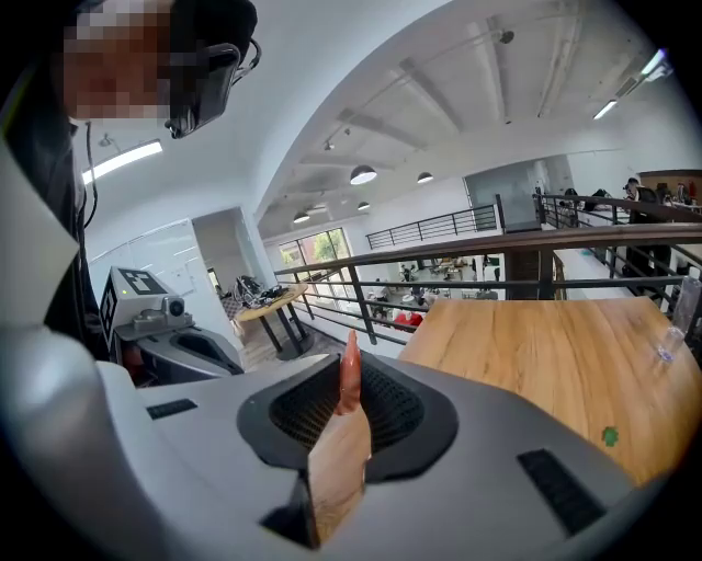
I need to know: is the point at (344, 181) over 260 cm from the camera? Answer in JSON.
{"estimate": true}
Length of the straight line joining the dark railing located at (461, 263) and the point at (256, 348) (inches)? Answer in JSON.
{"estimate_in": 308.7}
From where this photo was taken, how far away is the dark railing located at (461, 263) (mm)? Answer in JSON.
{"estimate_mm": 6531}
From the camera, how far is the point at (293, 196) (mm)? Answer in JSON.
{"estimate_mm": 4734}
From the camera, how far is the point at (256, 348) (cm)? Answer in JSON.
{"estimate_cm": 232.1}
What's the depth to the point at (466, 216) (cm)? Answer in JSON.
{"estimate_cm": 431.2}
